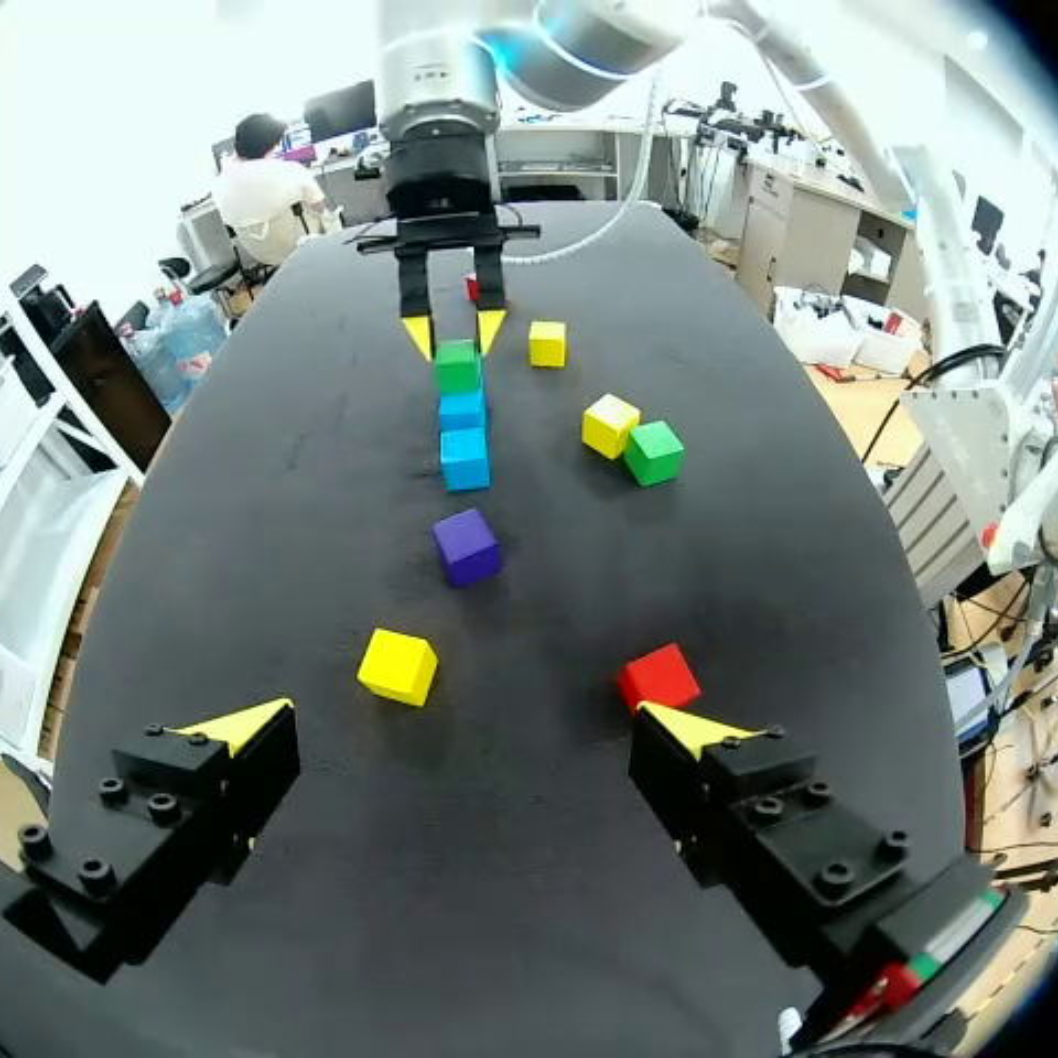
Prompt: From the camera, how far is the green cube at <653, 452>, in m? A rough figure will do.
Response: 0.28 m

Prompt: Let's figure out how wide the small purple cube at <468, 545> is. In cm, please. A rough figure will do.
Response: 3 cm

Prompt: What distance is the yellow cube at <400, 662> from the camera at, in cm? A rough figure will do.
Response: 23 cm

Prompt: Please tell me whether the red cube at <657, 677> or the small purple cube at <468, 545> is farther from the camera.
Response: the small purple cube

